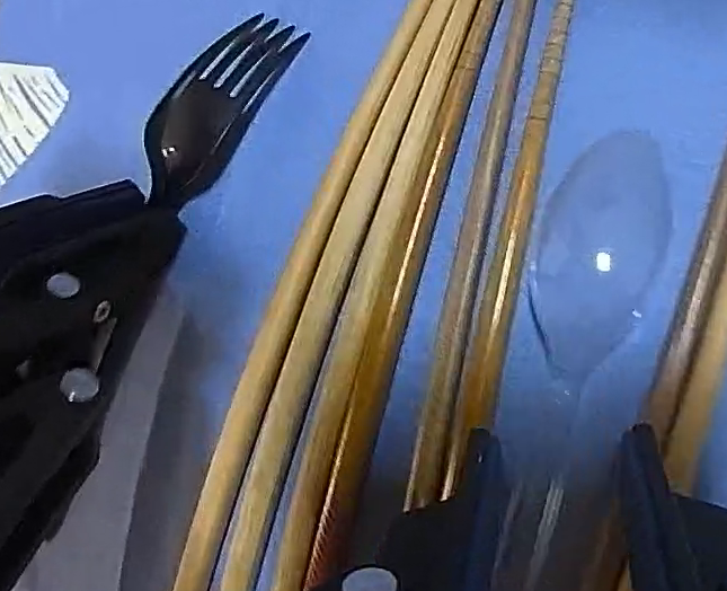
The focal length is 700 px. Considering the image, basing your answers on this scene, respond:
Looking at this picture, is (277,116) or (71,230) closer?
(71,230)

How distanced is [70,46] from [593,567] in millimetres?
227

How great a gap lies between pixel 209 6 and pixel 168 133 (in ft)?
0.15

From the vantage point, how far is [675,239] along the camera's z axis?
13.5cm

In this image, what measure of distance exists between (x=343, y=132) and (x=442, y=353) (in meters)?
0.06

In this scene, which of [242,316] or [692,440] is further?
[242,316]

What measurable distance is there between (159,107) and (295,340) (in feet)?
0.25

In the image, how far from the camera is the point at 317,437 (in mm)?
156

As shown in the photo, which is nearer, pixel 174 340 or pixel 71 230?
pixel 71 230

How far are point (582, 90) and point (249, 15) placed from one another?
0.10 metres

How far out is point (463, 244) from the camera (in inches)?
5.92

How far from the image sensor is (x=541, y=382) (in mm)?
142

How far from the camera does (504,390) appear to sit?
0.475 ft

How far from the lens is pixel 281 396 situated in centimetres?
16.1

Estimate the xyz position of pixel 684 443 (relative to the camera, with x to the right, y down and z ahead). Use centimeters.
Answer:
(6.2, 3.0, 12.5)

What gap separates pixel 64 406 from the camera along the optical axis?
0.11 m

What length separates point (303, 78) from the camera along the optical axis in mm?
177

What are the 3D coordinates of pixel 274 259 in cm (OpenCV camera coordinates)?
(-2.2, -0.9, 17.1)

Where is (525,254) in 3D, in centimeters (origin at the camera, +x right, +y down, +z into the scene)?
(3.5, -0.9, 14.7)

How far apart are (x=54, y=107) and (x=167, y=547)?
0.475 ft

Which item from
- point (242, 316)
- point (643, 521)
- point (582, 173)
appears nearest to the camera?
point (643, 521)

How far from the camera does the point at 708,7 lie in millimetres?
139

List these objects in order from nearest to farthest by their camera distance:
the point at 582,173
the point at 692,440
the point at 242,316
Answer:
the point at 692,440
the point at 582,173
the point at 242,316
